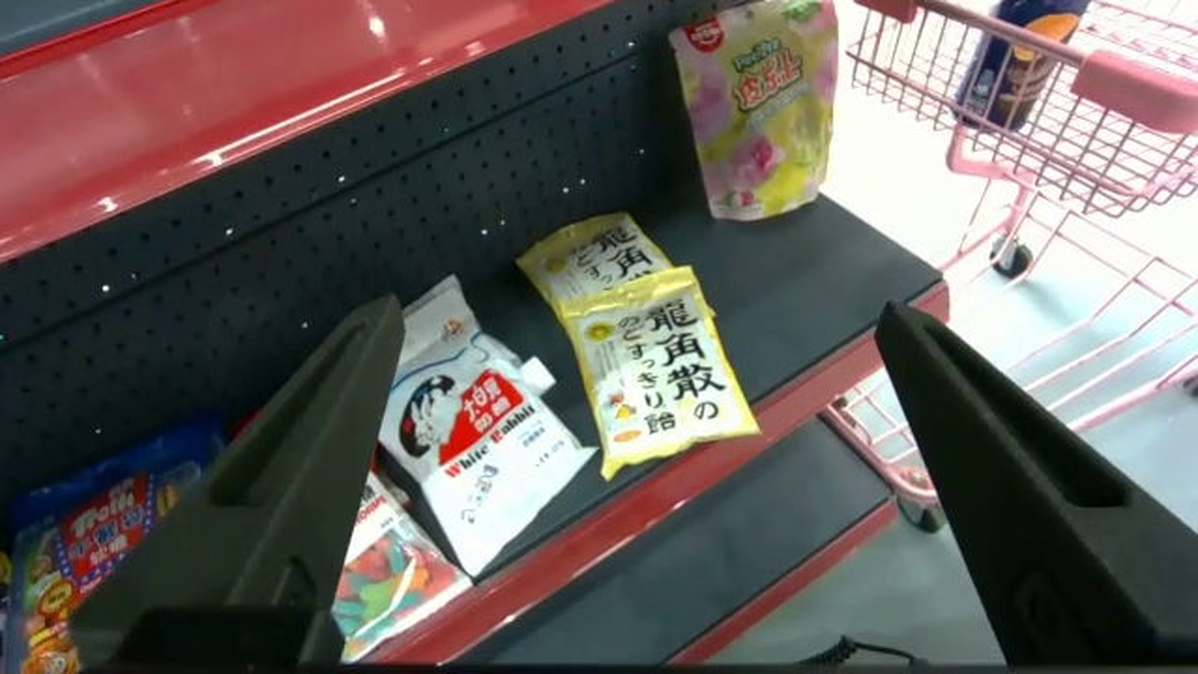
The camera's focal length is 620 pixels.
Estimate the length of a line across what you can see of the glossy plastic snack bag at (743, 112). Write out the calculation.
Real size ≈ 15.2 cm
Endpoints: (692, 125), (834, 92)
Size in the image = sqrt((834 - 692)^2 + (125 - 92)^2) = 146 px
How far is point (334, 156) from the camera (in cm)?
50.7
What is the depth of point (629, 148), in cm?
65.9
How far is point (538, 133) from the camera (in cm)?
59.2
